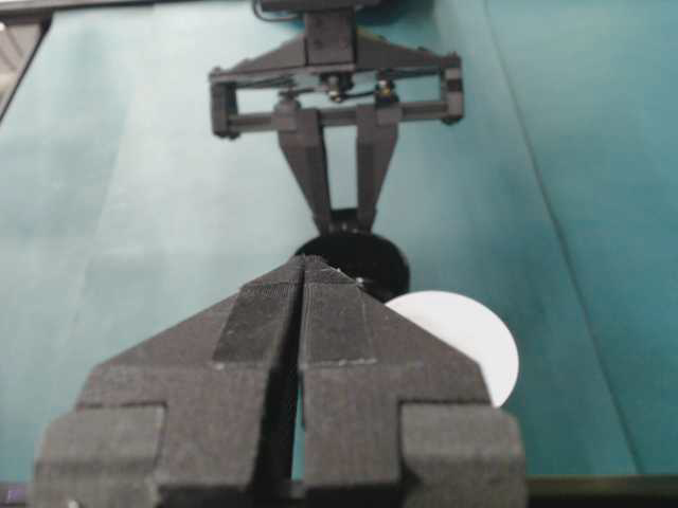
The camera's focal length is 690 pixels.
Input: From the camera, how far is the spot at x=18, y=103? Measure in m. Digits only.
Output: 0.635
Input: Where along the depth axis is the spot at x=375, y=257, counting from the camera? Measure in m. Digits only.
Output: 0.414
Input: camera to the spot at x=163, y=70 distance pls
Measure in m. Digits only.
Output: 0.656
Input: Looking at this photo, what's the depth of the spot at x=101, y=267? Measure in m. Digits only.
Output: 0.492
